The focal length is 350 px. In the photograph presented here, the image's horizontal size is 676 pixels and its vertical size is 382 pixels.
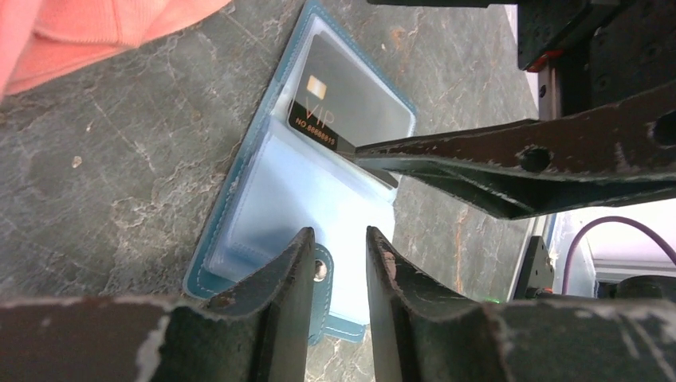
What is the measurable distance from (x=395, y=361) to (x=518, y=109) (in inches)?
16.93

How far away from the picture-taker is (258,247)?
0.14 meters

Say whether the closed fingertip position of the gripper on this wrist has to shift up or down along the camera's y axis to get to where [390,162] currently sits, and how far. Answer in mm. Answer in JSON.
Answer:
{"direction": "up", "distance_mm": 31}

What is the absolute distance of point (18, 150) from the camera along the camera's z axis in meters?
0.10

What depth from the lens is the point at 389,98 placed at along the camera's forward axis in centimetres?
22.8

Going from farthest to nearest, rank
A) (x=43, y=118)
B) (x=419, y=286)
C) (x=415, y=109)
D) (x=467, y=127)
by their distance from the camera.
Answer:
(x=467, y=127), (x=415, y=109), (x=43, y=118), (x=419, y=286)

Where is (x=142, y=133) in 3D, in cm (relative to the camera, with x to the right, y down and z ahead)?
(-7.2, -2.1, 12.3)

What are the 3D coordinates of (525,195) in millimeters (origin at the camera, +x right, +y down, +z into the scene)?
(72, 1, 135)

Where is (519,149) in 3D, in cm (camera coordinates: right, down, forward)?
(5.5, -1.3, 10.8)

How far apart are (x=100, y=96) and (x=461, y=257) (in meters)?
0.26

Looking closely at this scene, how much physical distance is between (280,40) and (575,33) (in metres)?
0.13

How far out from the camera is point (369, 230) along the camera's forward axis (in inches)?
5.40

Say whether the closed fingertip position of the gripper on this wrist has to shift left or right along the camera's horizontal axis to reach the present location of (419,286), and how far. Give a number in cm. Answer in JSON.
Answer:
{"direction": "right", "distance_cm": 2.0}

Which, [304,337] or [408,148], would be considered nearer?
[304,337]

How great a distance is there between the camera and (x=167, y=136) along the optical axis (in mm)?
129

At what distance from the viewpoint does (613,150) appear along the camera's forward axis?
86 millimetres

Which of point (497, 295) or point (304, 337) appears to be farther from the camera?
point (497, 295)

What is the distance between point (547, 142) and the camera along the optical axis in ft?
0.33

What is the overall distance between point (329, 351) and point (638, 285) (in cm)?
27.7

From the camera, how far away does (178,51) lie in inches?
5.31

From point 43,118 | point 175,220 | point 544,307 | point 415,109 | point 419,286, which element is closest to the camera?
point 544,307

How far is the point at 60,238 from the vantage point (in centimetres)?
10.4

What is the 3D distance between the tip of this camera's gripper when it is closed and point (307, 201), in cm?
2.5

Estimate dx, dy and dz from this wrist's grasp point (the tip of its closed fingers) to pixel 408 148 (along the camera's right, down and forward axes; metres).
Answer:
(0.028, -0.036, -0.012)

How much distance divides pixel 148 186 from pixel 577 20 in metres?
0.18

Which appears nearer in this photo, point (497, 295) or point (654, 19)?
point (654, 19)

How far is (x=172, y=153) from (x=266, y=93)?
5.4 centimetres
